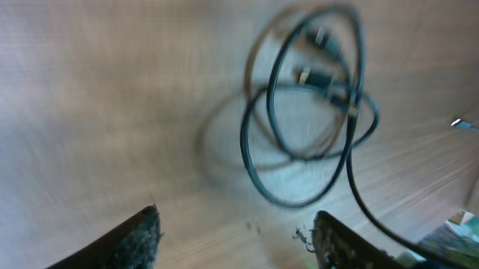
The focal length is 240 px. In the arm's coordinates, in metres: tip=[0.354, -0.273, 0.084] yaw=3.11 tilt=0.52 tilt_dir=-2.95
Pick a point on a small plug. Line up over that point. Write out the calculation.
Small plug: at (319, 37)
Going straight down, the gripper lands at: (172, 141)
Error right in the picture ~ 0.135 m
Error up in the picture ~ 0.074 m
Picture right, in the arm's axes = (cos(yaw), sin(yaw)) = (cos(3.11), sin(3.11)) = (-1.000, 0.032)
Picture up, in the arm's axes = (-sin(yaw), cos(yaw)) = (-0.032, -1.000)
Move = error right * picture right + error up * picture up = 0.135 * (-1.000, 0.032) + 0.074 * (-0.032, -1.000) = (-0.137, -0.070) m
Goal = tip + move = (0.354, -0.273) + (-0.137, -0.070) = (0.217, -0.343) m
Length of the move = sqrt((-0.137)**2 + (-0.070)**2) = 0.154 m
Lined up already (within 0.02 m)? 0.154 >= 0.02, so no
